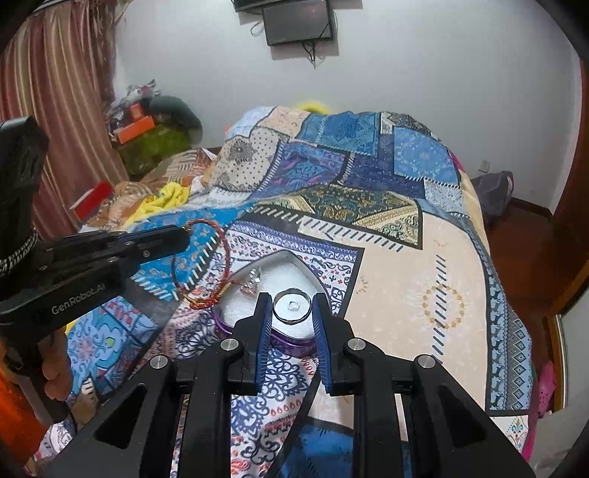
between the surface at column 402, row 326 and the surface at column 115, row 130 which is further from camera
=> surface at column 115, row 130
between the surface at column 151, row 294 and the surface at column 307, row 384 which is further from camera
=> surface at column 151, row 294
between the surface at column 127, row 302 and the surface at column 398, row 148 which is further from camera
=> surface at column 398, row 148
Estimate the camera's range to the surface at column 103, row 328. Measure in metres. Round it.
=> 0.20
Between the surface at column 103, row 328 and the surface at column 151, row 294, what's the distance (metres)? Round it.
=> 0.09
